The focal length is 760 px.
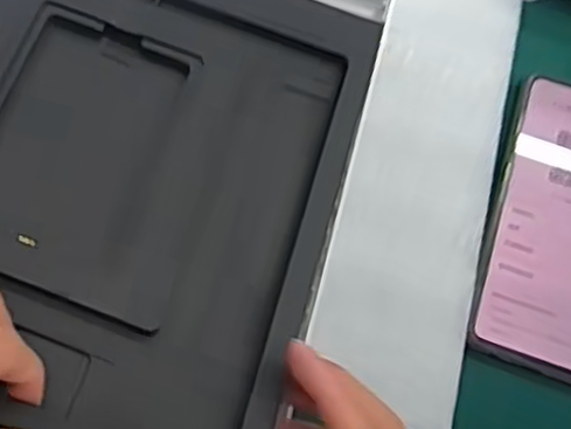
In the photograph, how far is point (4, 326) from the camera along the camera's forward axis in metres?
0.271

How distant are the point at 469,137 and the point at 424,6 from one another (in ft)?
0.249

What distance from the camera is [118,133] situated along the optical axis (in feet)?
1.138

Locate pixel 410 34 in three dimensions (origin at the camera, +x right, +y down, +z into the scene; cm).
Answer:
(6.3, -9.8, 42.8)

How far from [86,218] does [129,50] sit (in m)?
0.087

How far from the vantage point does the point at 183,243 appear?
337 mm

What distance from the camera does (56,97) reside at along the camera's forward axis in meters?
0.344

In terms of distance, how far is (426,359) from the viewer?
0.392 meters

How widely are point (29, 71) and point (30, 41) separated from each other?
0.016m

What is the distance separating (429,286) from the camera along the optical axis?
0.398m

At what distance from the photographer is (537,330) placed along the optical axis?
1.356 ft

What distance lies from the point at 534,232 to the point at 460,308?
5.6 cm

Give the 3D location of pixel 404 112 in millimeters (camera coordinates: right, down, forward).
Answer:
(58, -55, 419)

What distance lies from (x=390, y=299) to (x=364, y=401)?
95 millimetres

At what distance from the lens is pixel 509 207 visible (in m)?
0.424

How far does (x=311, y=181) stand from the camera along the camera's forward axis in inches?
14.26

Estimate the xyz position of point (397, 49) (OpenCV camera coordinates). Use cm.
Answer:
(5.6, -9.0, 42.6)
